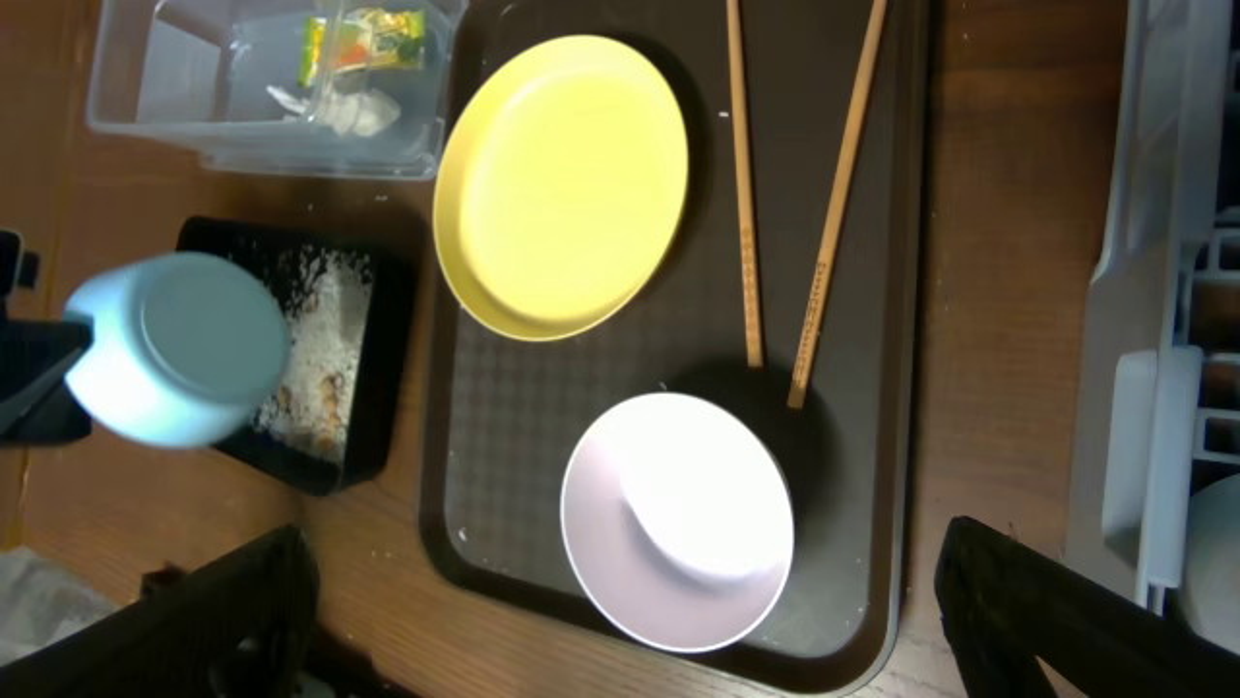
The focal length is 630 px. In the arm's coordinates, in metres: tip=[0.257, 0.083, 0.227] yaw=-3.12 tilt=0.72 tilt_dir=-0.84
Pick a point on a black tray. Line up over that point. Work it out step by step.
Black tray: pixel (518, 396)
Where the gripper would land: (861, 464)
Gap right in the image ≈ -0.204 m
Gap up in the image ≈ 0.033 m
Image right, in the arm's axes = (cos(yaw), sin(yaw)) = (cos(-3.12), sin(-3.12)) = (-1.000, -0.022)
Image up, in the arm's axes = (-sin(yaw), cos(yaw)) = (0.022, -1.000)
Move = gap right × image right + gap up × image up = -0.204 × (-1.000, -0.022) + 0.033 × (0.022, -1.000) = (0.205, -0.029) m
Goal = tip + move = (0.257, 0.083) + (0.205, -0.029) = (0.462, 0.054) m
Length of the move = √(0.205² + (-0.029)²) = 0.207 m
Lined up before the move (within 0.02 m)? 0.207 ≥ 0.02, so no
